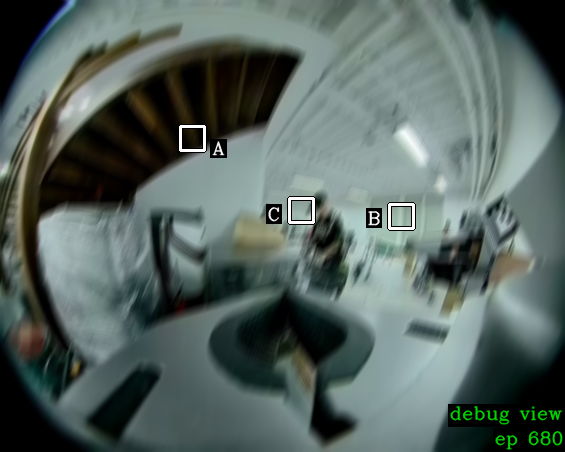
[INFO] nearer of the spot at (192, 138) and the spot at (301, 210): spot at (192, 138)
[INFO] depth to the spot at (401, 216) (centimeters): 451
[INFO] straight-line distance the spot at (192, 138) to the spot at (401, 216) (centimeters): 681
